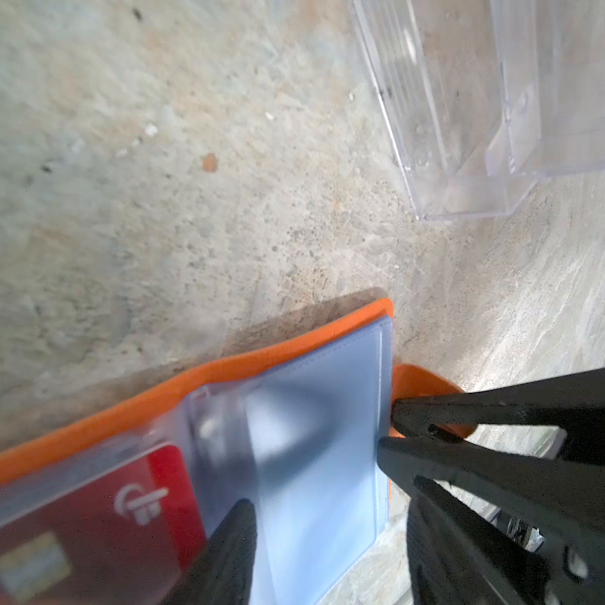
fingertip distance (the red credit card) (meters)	0.052
